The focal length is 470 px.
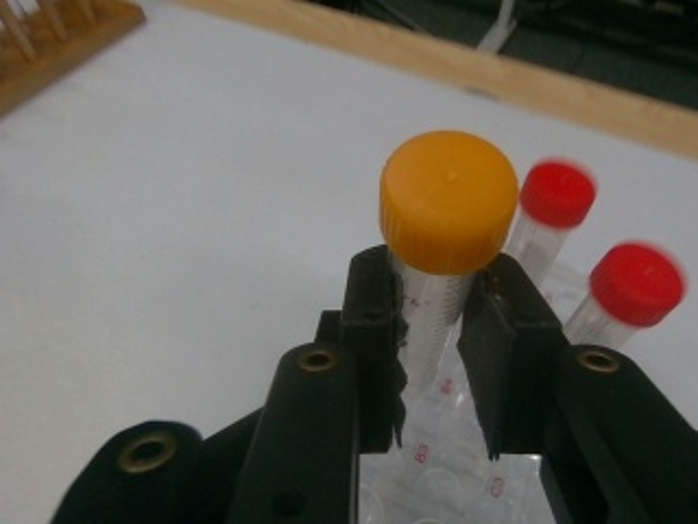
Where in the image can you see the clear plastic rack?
(446, 468)

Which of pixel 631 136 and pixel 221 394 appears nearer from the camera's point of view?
pixel 221 394

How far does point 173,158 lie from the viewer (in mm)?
327

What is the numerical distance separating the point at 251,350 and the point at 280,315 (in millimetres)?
24

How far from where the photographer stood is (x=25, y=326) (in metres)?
0.252

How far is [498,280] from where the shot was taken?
8.4cm

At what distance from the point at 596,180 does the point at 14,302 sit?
36.0 centimetres

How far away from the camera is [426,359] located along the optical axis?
112 millimetres

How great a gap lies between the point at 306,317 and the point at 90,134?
0.213 metres

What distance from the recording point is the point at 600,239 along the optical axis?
0.936 feet

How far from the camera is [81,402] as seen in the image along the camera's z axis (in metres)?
0.228

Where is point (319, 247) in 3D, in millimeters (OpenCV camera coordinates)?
(-17, -8, 282)

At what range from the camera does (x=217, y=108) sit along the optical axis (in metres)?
0.359

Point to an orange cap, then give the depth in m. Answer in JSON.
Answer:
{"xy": [448, 201], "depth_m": 0.062}

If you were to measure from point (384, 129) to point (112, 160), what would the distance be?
0.187 metres

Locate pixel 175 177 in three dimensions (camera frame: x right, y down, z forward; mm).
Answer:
(-112, -55, 316)

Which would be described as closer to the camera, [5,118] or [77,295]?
[77,295]

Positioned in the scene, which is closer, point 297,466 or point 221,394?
point 297,466

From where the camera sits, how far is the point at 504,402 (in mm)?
74
